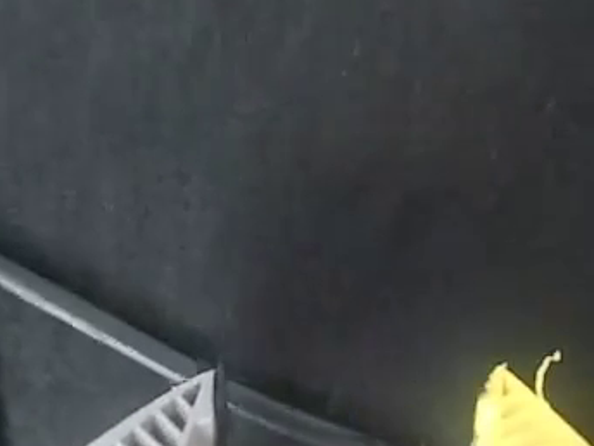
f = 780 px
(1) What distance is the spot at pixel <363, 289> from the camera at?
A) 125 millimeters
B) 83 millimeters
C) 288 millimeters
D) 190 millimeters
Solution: A) 125 millimeters
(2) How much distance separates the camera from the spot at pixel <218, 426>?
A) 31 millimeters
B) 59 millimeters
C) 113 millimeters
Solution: C) 113 millimeters
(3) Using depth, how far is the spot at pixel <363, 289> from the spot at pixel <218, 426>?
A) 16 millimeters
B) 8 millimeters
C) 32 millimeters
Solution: C) 32 millimeters
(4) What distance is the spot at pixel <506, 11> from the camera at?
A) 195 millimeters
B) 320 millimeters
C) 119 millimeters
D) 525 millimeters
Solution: C) 119 millimeters
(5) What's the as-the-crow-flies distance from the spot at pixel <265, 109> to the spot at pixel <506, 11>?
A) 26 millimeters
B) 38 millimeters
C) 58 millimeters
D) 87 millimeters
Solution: B) 38 millimeters
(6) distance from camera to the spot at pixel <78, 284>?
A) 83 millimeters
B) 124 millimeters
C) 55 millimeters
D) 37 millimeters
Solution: B) 124 millimeters
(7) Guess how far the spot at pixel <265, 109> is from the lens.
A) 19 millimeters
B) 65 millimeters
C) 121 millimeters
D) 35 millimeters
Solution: C) 121 millimeters
